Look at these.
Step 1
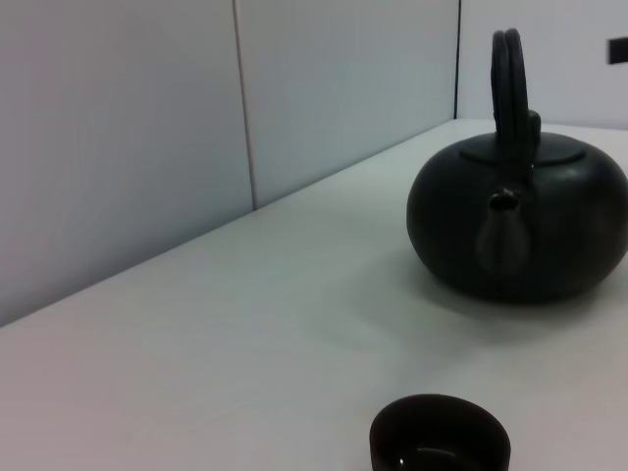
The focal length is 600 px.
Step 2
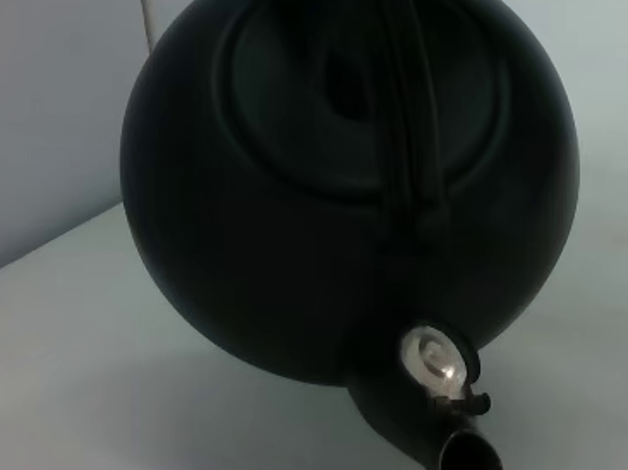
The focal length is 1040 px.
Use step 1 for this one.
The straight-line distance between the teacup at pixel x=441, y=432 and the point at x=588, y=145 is 20.3 centimeters.
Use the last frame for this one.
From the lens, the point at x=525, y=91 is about 25.6 centimeters away.
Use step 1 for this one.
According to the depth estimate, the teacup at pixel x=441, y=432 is 24.4 centimeters from the camera.
